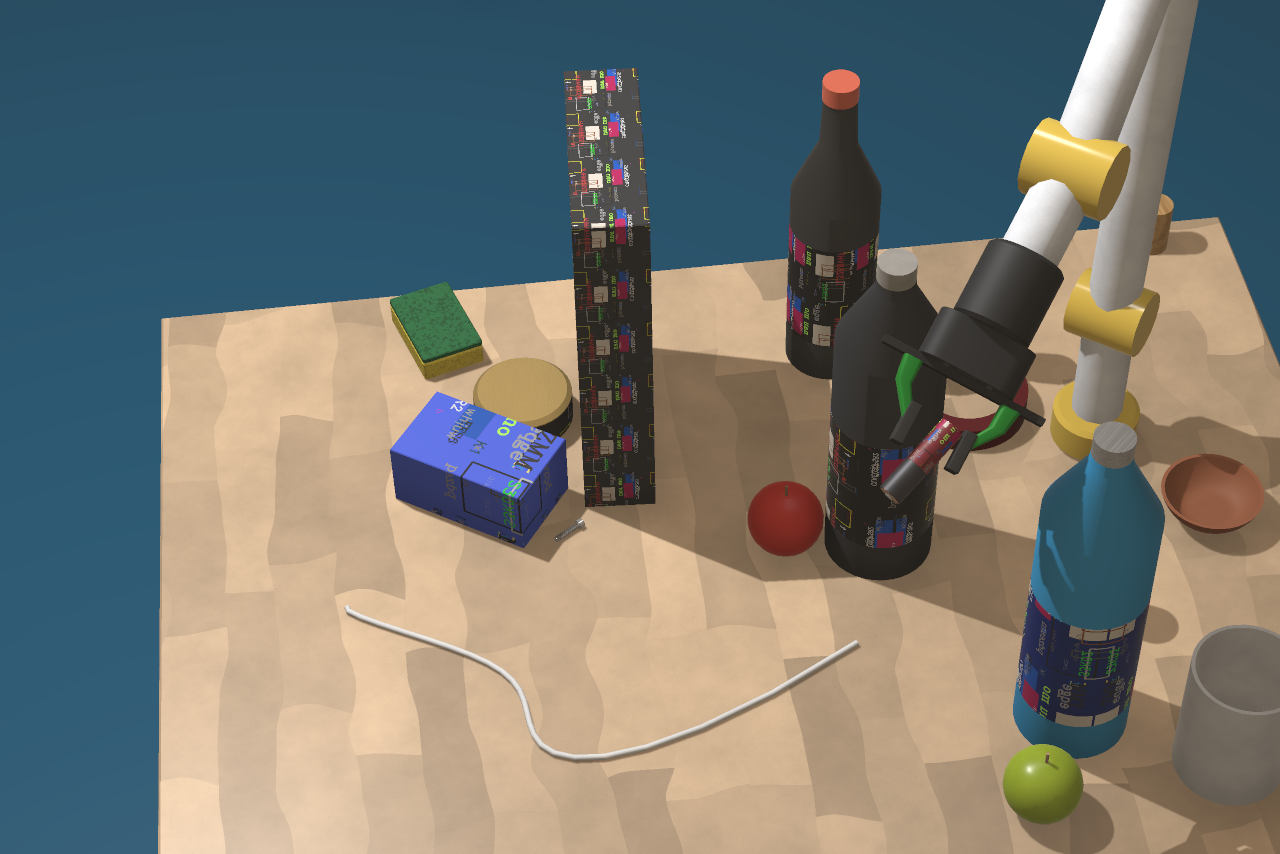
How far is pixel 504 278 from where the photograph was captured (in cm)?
327.4

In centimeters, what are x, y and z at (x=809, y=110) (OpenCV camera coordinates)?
(22.7, -42.3, 349.1)

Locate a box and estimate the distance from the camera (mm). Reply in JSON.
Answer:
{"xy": [611, 285], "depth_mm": 2005}

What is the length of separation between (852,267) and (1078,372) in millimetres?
207

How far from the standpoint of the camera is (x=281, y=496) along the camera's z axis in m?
2.201

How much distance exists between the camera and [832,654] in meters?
2.068

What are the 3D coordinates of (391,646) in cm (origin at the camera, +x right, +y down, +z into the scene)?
(-19.9, 17.5, 208.7)

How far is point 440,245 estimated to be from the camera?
3318 millimetres

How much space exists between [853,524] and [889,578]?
2.64 inches

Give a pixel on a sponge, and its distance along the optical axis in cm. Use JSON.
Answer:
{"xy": [436, 330], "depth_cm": 229.9}

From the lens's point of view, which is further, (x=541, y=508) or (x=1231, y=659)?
(x=541, y=508)

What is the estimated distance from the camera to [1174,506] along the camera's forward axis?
2163 millimetres

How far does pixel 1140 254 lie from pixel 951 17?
1620mm

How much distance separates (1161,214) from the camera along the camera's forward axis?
2.355m

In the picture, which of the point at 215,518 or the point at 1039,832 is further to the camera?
the point at 215,518

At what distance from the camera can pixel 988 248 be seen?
1.810 metres

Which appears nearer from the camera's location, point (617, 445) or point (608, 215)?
point (608, 215)

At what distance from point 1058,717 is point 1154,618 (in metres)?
0.172

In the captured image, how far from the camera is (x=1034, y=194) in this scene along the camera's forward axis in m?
1.810
